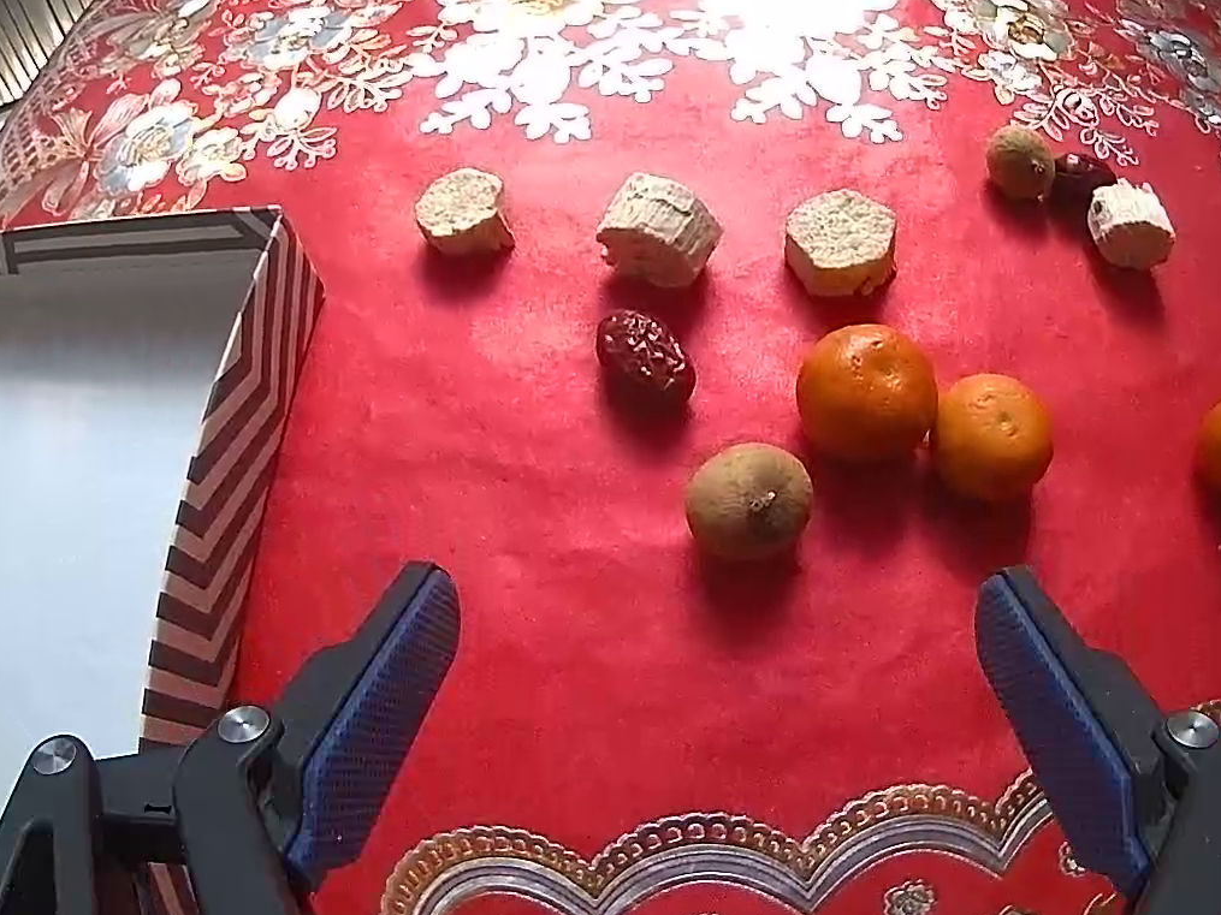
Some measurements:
Operator: how far apart the red date at pixel 642,360 and the small brown round fruit at pixel 750,501
Robot: 5 centimetres
Operator: Teleop here, how wide is the small brown round fruit at pixel 750,501 so I can set the jaws?
Robot: 3 centimetres
Operator: Can I get the width of the red date at pixel 642,360?
Robot: 2 centimetres
Operator: What's the camera depth reading for the red date at pixel 642,360?
Robot: 18 centimetres
